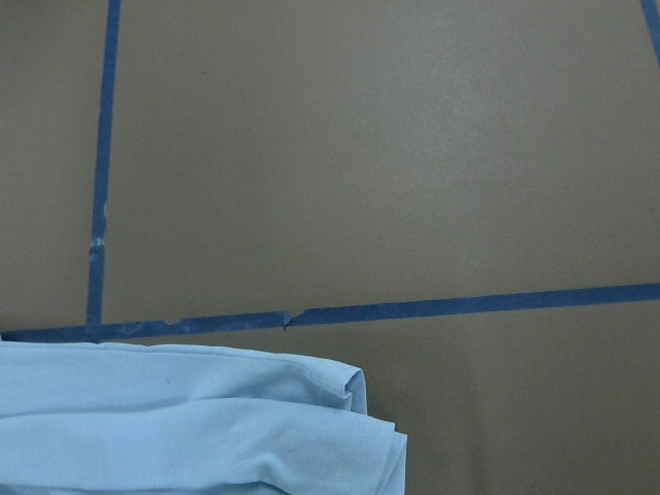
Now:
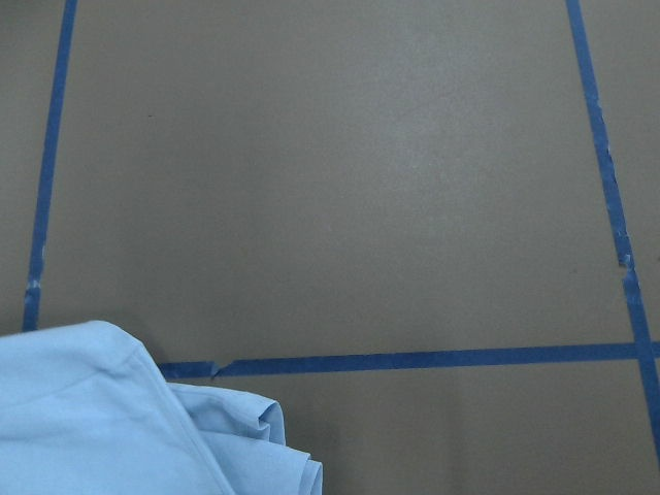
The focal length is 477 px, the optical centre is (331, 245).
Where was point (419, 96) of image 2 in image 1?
[478, 41]
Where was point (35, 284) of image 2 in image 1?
[99, 241]
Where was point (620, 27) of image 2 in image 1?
out of view
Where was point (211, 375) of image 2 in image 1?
[284, 325]
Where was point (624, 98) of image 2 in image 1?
out of view
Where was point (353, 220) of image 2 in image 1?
[418, 166]
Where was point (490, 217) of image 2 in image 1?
[560, 158]
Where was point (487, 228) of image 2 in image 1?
[558, 169]
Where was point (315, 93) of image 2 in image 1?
[371, 43]
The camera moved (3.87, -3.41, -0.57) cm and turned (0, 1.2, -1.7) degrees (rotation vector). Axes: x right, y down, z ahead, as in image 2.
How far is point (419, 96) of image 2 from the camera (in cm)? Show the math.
In image 1: (478, 41)
Lens distortion: small
Without the rotation = (478, 41) rotated by (0, -1.2, 1.7) degrees = (473, 47)
Parallax in x = 473 - 419 = 54 px
Pixels from centre = 473 - 331 = 142 px
Depth = (focal length · move right - pixels from centre · move ahead) / parallax = (477 · 3.87 - 142 · (-0.57)) / 54 = (1845.99 - (-80.94)) / 54 = 1926.93 / 54 = 35.7 cm
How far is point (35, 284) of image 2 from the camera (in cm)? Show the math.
In image 1: (99, 241)
Lens distortion: small
Without the rotation = (99, 241) rotated by (0, -1.2, 1.7) degrees = (87, 234)
Parallax in x = 87 - 35 = 52 px
Pixels from centre = 87 - 331 = -244 px
Depth = (focal length · move right - pixels from centre · move ahead) / parallax = (477 · 3.87 - (-244) · (-0.57)) / 52 = (1845.99 - 139.08) / 52 = 1706.91 / 52 = 32.8 cm
